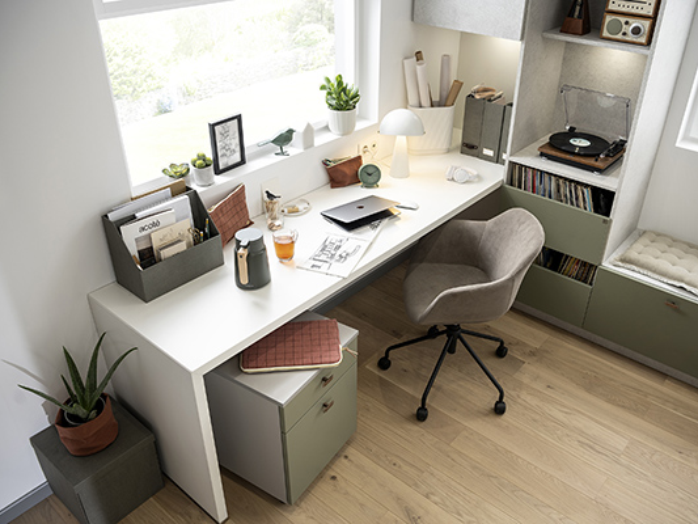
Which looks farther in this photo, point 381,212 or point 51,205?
point 381,212

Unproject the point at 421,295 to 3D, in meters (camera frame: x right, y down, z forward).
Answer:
(0.32, 0.15, 2.63)

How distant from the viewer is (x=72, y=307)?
84.9 inches

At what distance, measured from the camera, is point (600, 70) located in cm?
293

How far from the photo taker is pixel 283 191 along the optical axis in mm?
2738

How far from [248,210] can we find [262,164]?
8.4 inches

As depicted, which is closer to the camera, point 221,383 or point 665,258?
point 221,383

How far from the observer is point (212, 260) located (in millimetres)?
2271

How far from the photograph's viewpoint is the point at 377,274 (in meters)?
3.55

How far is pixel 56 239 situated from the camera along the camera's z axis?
80.0 inches

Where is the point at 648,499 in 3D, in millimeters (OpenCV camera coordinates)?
(1165, 923, 2284)

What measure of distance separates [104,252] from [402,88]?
5.74ft

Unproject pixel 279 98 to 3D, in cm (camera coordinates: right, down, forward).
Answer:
(-32, -75, 278)

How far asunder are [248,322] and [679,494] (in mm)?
1800

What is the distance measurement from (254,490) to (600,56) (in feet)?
8.34

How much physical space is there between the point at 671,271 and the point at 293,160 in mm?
1804

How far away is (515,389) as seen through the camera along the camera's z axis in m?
2.78

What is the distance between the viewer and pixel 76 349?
2221 millimetres

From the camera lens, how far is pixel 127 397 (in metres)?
2.33

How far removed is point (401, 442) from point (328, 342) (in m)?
0.65

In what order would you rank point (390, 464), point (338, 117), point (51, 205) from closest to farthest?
point (51, 205), point (390, 464), point (338, 117)

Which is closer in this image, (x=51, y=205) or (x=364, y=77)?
(x=51, y=205)

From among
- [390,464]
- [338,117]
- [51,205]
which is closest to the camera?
[51,205]
